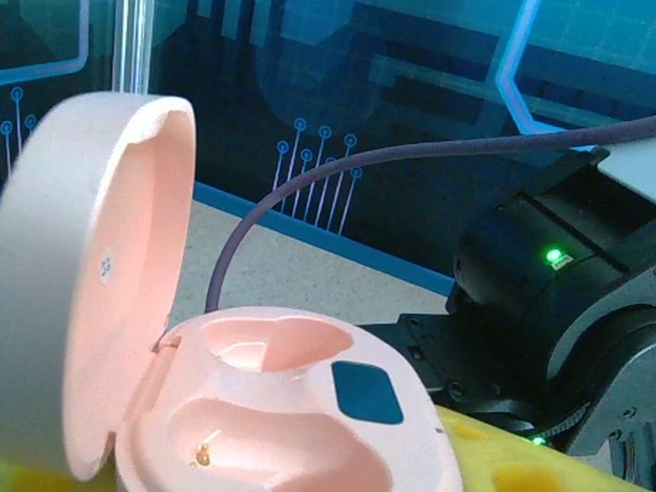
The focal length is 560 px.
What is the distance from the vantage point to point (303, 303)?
0.613 metres

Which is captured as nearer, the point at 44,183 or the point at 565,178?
the point at 44,183

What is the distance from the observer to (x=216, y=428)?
0.065 meters

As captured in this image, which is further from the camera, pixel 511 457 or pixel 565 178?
pixel 565 178

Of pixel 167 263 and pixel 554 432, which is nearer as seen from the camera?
pixel 167 263

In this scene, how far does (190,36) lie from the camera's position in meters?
0.752

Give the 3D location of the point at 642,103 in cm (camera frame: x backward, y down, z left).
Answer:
(-60.4, -15.0, -32.8)

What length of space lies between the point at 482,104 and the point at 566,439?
52.5 cm

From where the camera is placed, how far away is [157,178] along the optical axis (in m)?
0.079

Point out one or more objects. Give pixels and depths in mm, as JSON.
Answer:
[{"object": "case", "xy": [278, 464], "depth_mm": 63}]

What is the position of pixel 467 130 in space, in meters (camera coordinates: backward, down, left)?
(-0.675, -0.138, -0.164)

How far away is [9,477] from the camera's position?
62 millimetres

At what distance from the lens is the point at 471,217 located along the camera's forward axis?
715 millimetres

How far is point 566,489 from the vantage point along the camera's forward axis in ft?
0.214

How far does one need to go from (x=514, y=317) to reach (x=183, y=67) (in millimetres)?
692

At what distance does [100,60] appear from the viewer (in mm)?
745

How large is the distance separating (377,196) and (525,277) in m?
0.550
